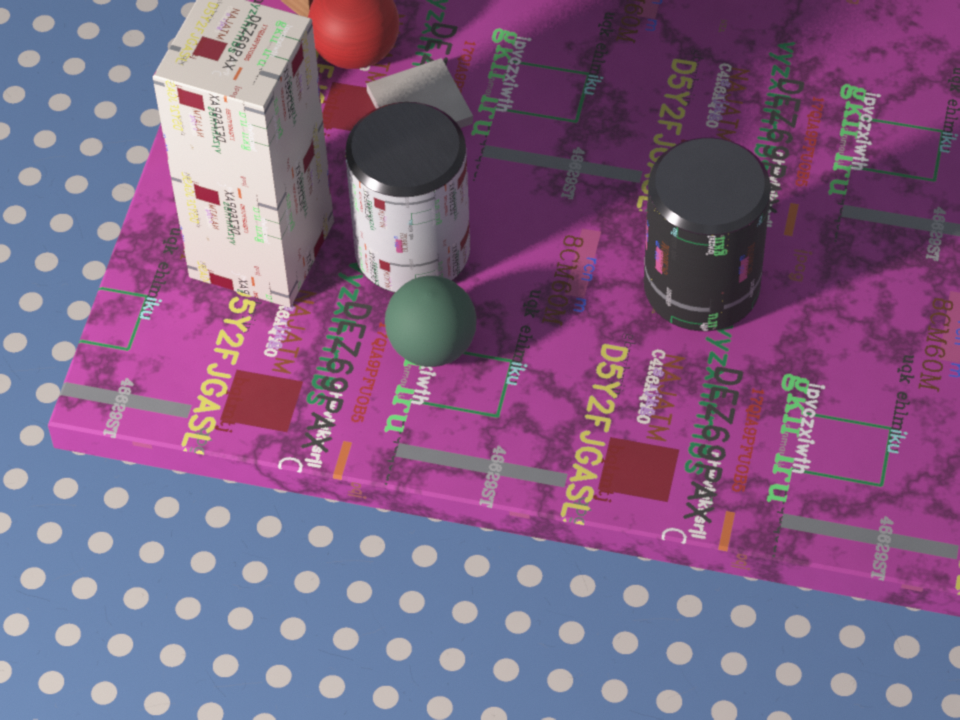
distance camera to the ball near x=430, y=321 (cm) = 170
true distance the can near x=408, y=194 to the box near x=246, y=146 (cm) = 11
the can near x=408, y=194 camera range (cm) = 168
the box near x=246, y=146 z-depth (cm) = 164
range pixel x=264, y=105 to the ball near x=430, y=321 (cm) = 18
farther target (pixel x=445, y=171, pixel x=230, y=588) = pixel x=230, y=588
